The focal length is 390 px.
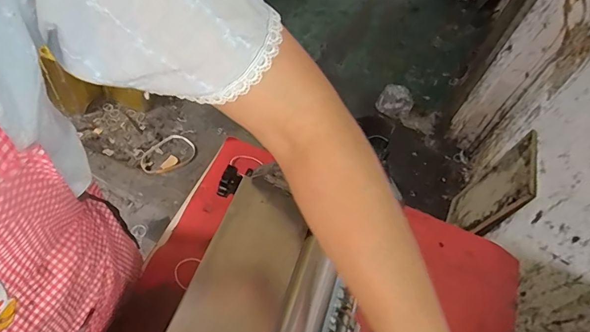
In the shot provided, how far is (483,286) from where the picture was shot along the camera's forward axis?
702 millimetres

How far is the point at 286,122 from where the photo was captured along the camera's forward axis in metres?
0.27

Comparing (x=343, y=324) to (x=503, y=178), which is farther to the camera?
(x=503, y=178)

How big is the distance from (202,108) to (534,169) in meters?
1.28

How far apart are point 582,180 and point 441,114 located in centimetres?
105.6

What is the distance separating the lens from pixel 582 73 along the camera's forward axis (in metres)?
1.30

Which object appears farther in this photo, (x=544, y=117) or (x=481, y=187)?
(x=481, y=187)

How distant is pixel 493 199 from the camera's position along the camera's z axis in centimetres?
146.6

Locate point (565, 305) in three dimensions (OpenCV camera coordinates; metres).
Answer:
(0.588, 0.307, 0.917)

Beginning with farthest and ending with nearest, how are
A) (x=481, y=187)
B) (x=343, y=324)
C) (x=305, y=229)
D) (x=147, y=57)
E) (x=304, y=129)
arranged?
(x=481, y=187), (x=305, y=229), (x=343, y=324), (x=304, y=129), (x=147, y=57)

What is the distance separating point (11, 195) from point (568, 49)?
1698 millimetres

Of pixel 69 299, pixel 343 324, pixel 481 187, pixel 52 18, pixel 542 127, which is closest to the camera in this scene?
pixel 52 18

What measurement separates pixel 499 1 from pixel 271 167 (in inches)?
100.00

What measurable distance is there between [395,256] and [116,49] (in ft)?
0.70

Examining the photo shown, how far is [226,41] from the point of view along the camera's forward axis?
0.22 m

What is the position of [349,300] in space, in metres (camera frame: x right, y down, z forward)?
(0.061, 0.157, 0.460)

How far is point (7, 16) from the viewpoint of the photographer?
0.17m

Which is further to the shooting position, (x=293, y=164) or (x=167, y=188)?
(x=167, y=188)

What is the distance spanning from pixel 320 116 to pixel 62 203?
216mm

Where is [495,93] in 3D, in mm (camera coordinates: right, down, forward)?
(833, -304, 1726)

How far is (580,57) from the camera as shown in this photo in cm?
135.5

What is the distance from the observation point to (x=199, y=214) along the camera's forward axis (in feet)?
2.15

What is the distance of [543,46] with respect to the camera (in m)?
1.53
